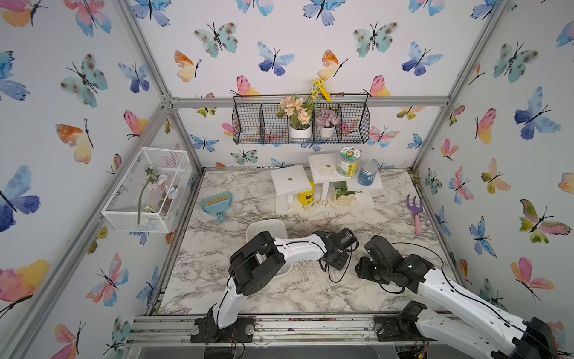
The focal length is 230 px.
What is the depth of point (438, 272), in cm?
54.1
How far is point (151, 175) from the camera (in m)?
0.761
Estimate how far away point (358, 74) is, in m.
0.897
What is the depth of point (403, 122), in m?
1.039
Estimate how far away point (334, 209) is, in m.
1.060
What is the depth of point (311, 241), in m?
0.622
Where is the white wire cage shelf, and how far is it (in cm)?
(151, 191), 76.0 cm
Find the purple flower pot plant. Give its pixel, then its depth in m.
(326, 120), 0.912 m
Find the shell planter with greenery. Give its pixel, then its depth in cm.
(342, 197), 99.9 cm
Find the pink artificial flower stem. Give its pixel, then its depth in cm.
(154, 179), 76.9 cm
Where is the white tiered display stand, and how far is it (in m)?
(317, 183), 0.885 m
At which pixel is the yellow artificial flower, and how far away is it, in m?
(319, 83), 0.828 m
